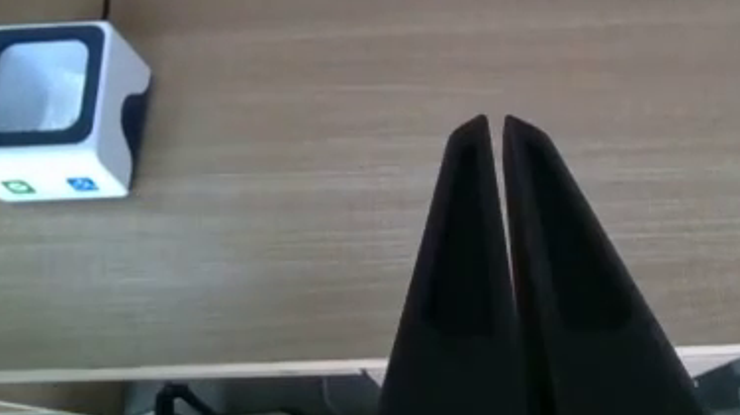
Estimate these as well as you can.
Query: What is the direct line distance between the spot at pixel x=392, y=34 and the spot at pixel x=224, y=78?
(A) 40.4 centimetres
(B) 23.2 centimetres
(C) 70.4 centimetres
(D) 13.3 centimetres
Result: D
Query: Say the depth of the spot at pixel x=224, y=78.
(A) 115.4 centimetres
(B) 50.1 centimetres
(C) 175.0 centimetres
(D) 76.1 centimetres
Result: B
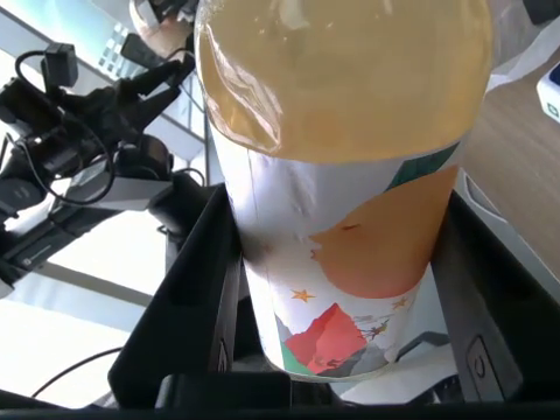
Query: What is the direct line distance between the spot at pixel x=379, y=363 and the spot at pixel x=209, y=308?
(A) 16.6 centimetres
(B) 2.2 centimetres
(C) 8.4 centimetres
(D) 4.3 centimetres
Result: C
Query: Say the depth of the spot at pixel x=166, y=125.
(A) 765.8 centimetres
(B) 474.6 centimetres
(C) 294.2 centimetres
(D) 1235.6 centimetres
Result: C
